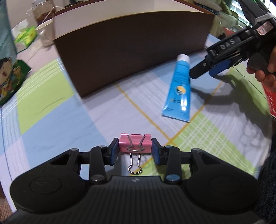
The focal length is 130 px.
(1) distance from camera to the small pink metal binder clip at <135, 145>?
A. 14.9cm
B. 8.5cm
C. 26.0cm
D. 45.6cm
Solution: A
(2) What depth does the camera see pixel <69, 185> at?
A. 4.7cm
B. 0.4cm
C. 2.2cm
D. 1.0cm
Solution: A
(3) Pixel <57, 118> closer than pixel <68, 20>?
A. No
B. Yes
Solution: B
